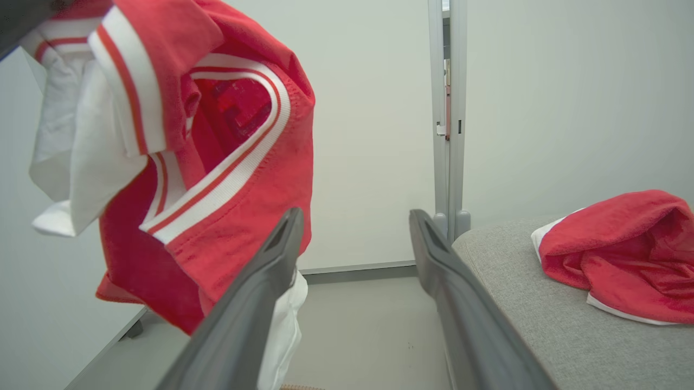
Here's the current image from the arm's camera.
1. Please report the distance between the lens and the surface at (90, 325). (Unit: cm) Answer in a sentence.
Looking through the camera, the surface at (90, 325) is about 64.2 cm away.
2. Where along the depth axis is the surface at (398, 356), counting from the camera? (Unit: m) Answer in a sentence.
In this image, the depth of the surface at (398, 356) is roughly 0.631 m.
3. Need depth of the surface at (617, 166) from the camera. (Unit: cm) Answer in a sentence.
In this image, the depth of the surface at (617, 166) is roughly 69.3 cm.
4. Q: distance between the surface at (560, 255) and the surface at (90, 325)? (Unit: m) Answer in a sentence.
The direct distance between the surface at (560, 255) and the surface at (90, 325) works out to 1.005 m.
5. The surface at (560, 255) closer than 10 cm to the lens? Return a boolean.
false
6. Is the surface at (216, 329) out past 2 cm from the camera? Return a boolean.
true
